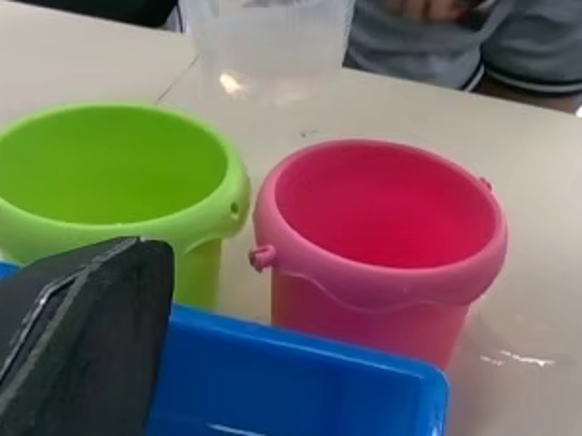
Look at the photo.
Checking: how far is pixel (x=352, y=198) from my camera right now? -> Looks like 37.3 centimeters.
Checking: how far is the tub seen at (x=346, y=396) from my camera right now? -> Looks like 26.8 centimeters.
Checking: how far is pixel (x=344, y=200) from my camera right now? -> Looks like 37.3 centimeters.
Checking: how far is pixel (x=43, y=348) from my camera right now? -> Looks like 6.9 centimeters.
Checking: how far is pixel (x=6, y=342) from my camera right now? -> Looks like 7.0 centimeters.
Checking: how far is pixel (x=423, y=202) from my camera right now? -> Looks like 36.2 centimeters.
